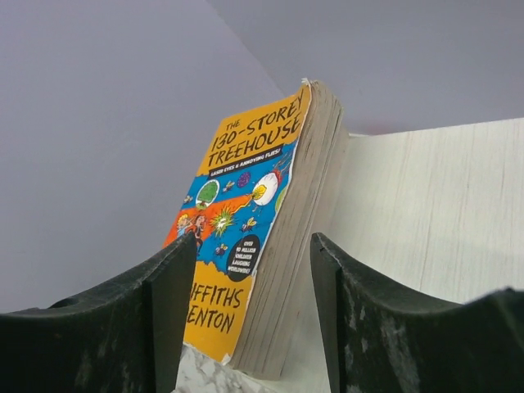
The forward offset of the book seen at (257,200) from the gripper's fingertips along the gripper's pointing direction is 62 mm.
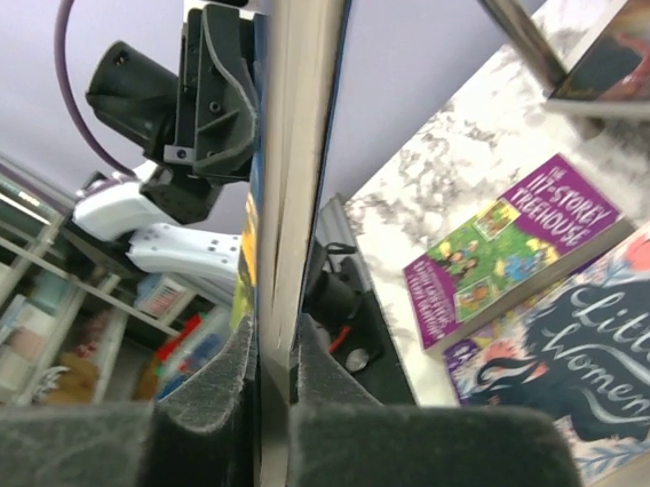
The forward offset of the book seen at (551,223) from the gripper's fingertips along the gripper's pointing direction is 197 mm.
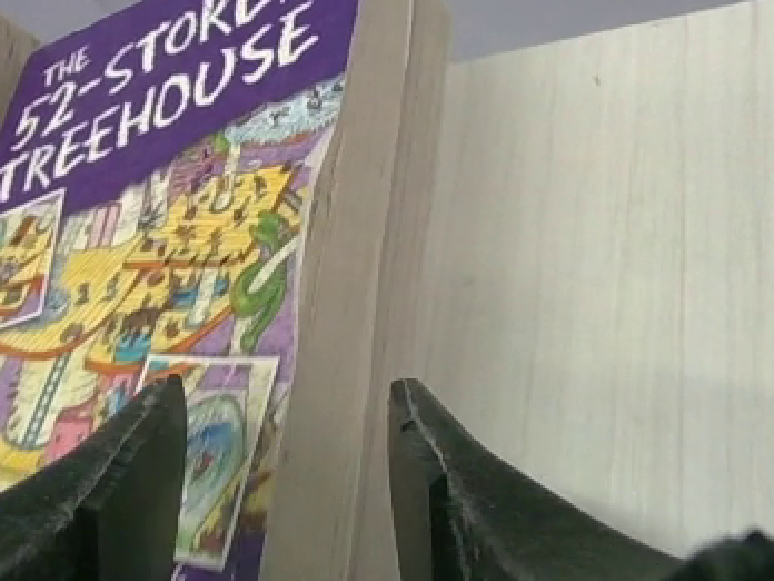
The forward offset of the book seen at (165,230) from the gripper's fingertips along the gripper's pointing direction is 58 mm.
